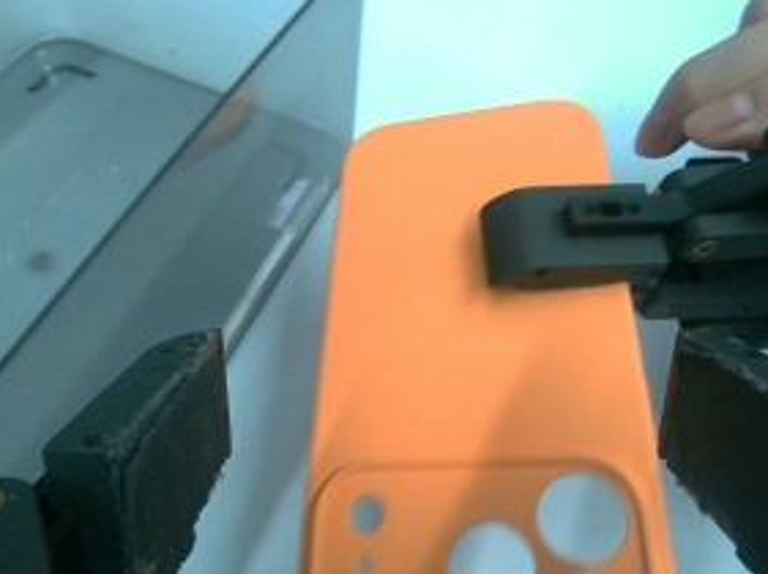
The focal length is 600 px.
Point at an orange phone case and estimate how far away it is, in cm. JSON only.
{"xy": [485, 394], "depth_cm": 13.1}
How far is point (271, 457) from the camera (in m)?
0.197
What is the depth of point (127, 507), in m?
0.064
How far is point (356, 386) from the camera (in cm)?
13.5
